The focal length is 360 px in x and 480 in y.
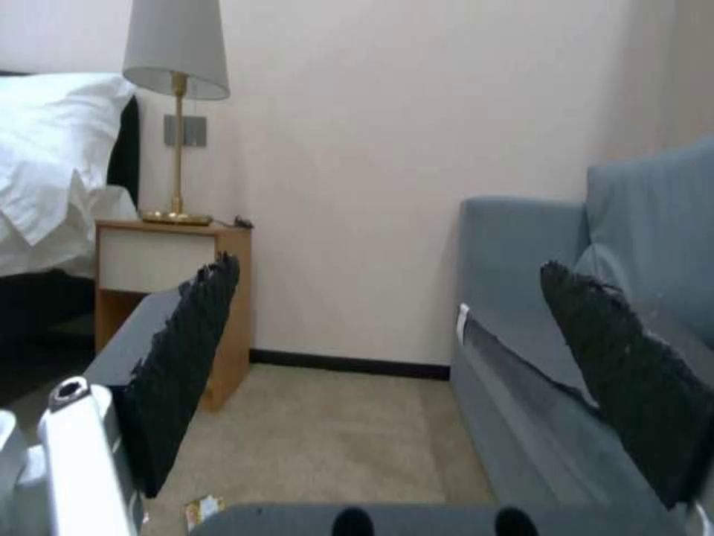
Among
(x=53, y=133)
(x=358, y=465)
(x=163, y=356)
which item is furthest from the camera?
(x=53, y=133)

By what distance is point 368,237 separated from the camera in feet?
4.910

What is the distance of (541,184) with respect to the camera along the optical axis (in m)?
1.449

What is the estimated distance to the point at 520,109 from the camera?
143.0cm

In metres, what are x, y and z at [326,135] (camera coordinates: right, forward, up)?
(-0.124, 1.478, 0.413)

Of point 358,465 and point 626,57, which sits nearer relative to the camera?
point 358,465

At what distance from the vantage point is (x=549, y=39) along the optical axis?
1.401 meters

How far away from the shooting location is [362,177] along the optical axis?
4.867ft

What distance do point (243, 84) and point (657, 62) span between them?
5.345ft

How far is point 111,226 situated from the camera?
1.110m

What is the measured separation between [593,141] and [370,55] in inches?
36.43

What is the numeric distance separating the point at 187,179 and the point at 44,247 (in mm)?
628

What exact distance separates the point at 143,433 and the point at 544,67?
5.491 ft

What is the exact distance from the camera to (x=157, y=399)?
71mm

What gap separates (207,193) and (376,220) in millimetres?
715

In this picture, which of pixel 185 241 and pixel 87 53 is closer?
pixel 185 241

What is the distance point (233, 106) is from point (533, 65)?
1.211 m

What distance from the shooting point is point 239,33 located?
1.456m

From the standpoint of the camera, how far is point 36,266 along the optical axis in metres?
0.948

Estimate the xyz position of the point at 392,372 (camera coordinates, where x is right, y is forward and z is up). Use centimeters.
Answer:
(14.9, 152.3, -32.6)

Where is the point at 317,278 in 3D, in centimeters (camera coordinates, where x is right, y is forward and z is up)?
(-16.7, 151.1, -2.9)

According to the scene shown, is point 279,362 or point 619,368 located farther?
point 279,362

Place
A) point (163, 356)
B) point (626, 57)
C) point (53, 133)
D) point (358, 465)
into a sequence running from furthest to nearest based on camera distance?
point (626, 57) → point (53, 133) → point (358, 465) → point (163, 356)
